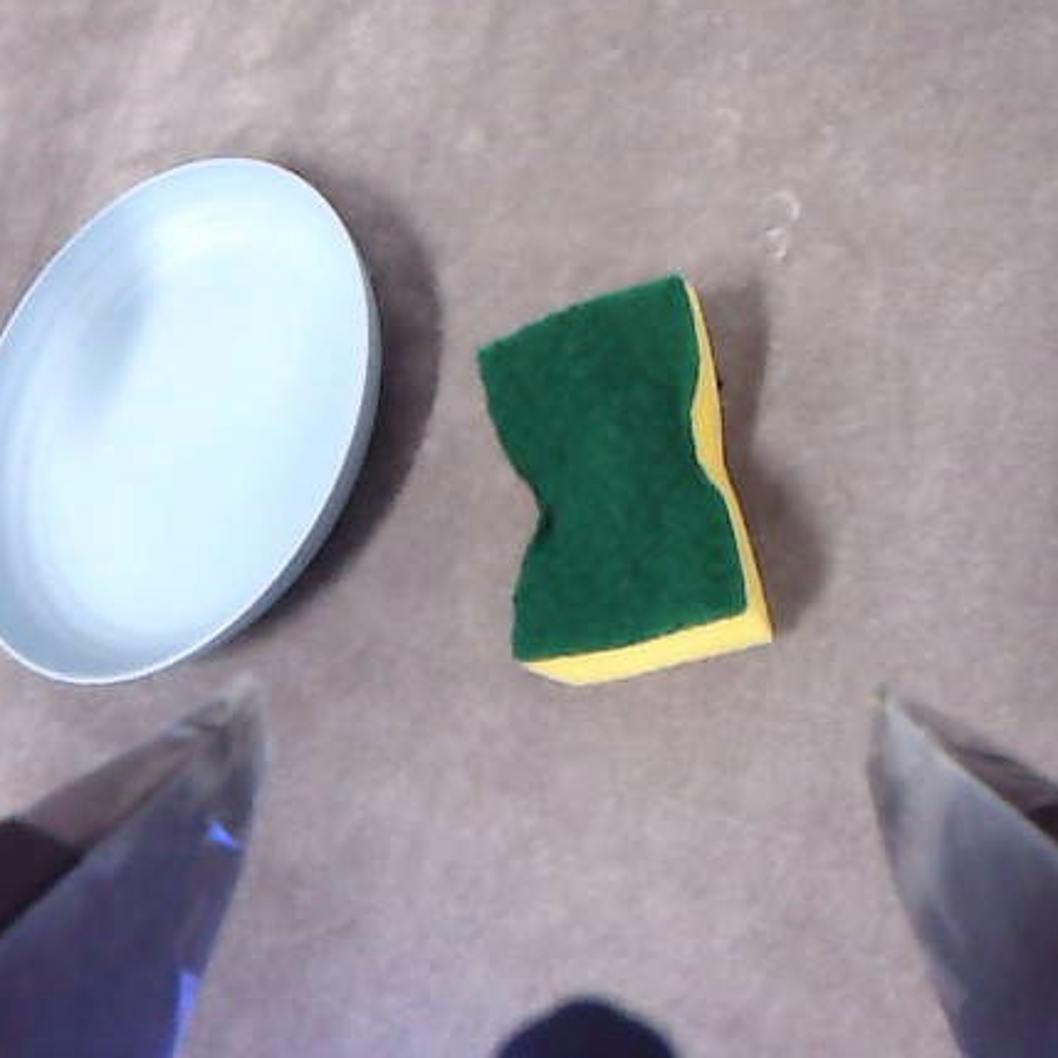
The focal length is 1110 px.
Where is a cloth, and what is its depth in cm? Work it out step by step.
Location: (624, 485)
Edge pixels: (570, 308), (650, 670)
Apparent size = √((650 - 570)² + (670 - 308)²) = 371 px
True size ≈ 10.4 cm
Distance = focal length × true size / apparent size = 1110 × 10.4 / 371 = 31.1 cm
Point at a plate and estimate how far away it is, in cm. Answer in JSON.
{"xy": [164, 418], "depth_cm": 42.8}
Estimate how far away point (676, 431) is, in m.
0.298
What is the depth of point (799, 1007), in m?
0.273
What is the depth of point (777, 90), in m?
0.346
